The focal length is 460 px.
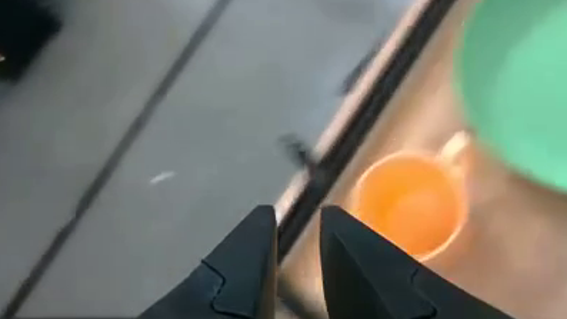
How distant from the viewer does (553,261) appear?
1.239 feet

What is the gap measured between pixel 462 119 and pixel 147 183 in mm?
1474

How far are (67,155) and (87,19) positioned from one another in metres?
0.750

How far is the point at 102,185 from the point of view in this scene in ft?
6.075

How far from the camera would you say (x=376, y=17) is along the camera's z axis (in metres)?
1.539

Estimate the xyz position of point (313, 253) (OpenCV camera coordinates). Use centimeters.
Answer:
(2.9, 9.4, 46.8)

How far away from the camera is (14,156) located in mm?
2188

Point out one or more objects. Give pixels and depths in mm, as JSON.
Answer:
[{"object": "orange cup", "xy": [409, 203], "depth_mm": 432}]

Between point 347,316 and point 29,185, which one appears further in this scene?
point 29,185

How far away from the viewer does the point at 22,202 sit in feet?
6.723

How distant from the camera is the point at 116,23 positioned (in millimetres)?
2175

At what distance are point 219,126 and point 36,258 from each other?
38.43 inches

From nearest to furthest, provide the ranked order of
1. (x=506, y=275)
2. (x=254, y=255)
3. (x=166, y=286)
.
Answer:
1. (x=254, y=255)
2. (x=506, y=275)
3. (x=166, y=286)

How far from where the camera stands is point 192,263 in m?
1.537

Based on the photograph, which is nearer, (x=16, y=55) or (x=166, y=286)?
(x=166, y=286)

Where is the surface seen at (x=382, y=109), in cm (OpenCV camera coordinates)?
(10.1, -5.2, 48.4)

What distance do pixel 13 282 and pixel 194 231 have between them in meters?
0.932

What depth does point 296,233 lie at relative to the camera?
1.578ft
